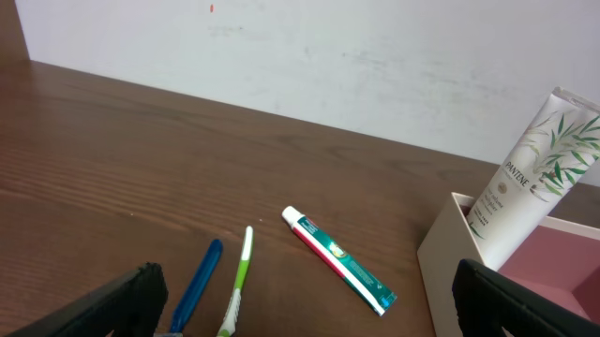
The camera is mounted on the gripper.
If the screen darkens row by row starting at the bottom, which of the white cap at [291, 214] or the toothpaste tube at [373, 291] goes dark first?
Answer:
the toothpaste tube
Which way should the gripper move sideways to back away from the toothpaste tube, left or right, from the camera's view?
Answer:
left
